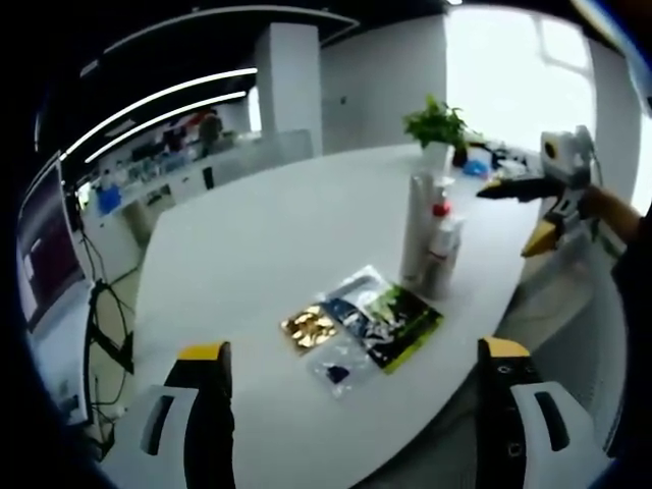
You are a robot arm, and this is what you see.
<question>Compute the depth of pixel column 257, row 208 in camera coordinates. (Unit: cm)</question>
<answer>Roughly 62.7 cm from the viewpoint.</answer>
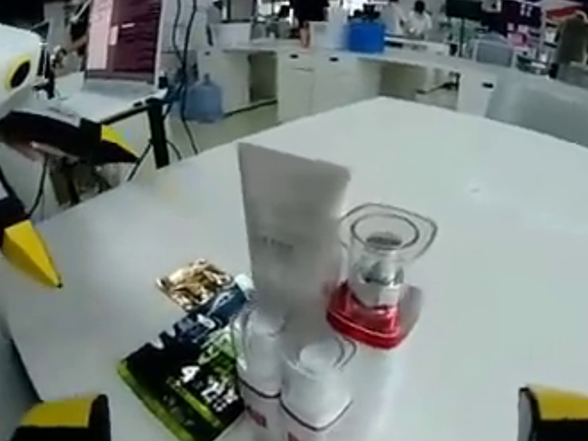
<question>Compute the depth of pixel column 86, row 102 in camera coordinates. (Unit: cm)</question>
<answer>Roughly 62.6 cm from the viewpoint.</answer>
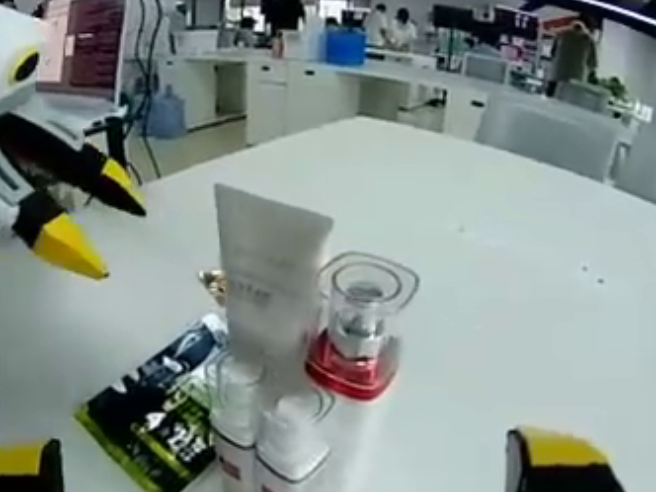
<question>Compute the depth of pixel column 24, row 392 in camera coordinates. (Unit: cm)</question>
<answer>Roughly 26.4 cm from the viewpoint.</answer>
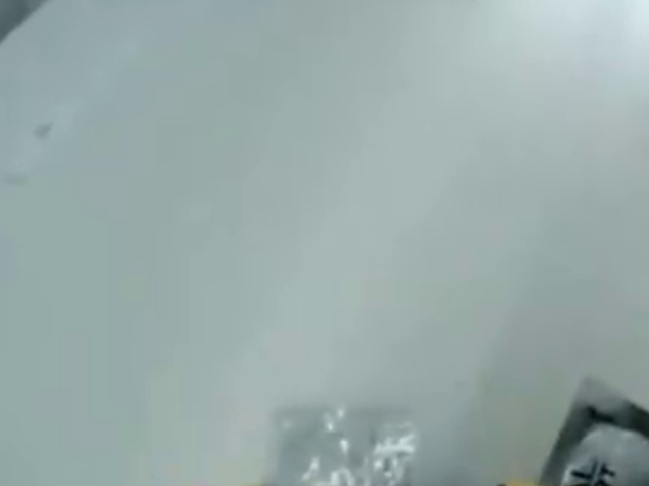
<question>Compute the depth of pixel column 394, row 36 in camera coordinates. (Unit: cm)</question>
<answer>Roughly 22.3 cm from the viewpoint.</answer>
